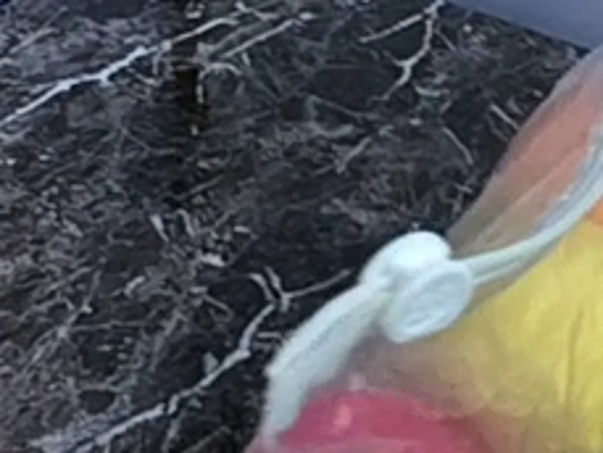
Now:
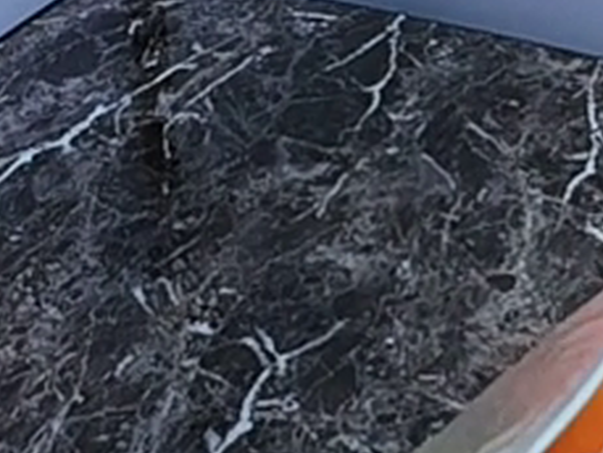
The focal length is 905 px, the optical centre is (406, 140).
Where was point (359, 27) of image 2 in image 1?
[398, 6]
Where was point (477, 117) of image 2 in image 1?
[501, 101]
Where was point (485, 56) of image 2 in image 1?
[516, 47]
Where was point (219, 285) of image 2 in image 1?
[235, 223]
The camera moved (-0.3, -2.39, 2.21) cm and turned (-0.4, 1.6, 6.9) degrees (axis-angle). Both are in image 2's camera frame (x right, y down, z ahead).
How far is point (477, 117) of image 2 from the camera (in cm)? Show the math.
In image 1: (501, 101)
Lens distortion: small
With the camera's turn undone = (501, 101) rotated by (0.4, -1.6, -6.9) degrees = (470, 85)
Disparity in y = 85 - 117 = -32 px
Pixels from centre = 85 - 140 = -55 px
Depth = (focal length × move down - pixels from centre × move ahead) / disparity = (905 × (-2.39) - (-55) × 2.21) / (-32) = (-2162.95 - (-121.55)) / (-32) = -2041.4 / (-32) = 63.8 cm
